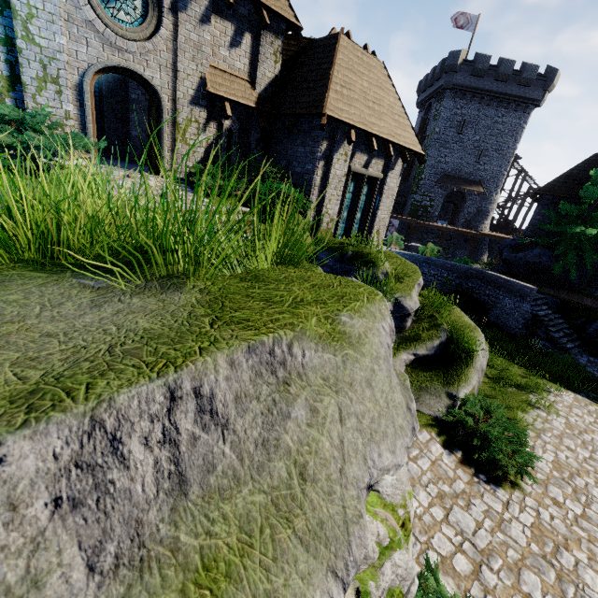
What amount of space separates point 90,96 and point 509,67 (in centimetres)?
3991

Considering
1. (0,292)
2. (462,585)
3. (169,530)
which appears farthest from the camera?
(462,585)

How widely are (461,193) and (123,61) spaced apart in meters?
38.7

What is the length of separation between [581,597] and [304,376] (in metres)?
6.88

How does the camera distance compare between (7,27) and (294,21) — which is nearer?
(7,27)

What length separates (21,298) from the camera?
1423 millimetres

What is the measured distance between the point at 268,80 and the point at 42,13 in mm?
6757

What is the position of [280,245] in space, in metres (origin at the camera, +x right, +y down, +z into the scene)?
(-0.15, -0.45, 2.51)

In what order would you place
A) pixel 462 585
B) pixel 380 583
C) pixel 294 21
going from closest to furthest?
pixel 380 583 < pixel 462 585 < pixel 294 21

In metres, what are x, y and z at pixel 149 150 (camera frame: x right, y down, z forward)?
(-5.20, -5.13, 10.37)

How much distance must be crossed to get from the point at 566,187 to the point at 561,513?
24066 mm

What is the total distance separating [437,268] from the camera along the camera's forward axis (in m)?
18.9

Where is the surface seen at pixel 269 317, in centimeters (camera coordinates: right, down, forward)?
(-15, 9, 151)

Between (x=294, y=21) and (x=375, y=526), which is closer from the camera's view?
(x=375, y=526)

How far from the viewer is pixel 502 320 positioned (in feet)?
55.7

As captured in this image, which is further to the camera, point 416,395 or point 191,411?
point 416,395

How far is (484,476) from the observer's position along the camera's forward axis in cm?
647

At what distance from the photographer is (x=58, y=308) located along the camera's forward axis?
1.41 meters

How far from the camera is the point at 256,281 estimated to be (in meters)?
2.01

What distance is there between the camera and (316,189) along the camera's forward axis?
1154 centimetres

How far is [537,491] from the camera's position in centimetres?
646

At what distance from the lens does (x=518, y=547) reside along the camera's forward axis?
5160mm

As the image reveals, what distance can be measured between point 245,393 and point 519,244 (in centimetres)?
2614
